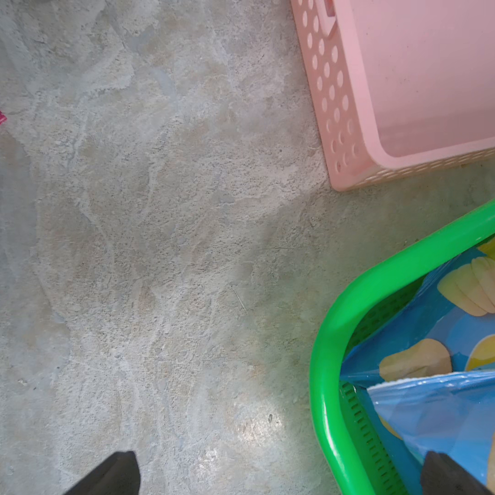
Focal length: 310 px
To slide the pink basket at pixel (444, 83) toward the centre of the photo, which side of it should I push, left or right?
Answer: right
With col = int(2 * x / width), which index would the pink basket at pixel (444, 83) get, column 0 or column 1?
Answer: column 1
